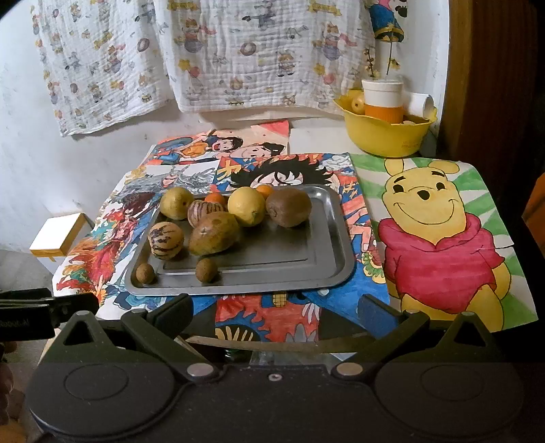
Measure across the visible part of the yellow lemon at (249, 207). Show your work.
True span ≈ 6.0 cm
Endpoints: (234, 191), (262, 221)
Span in pixels = √((262 - 234)² + (221 - 191)²) = 41 px
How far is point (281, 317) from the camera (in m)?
0.268
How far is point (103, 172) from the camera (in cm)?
75.5
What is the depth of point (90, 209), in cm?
90.5
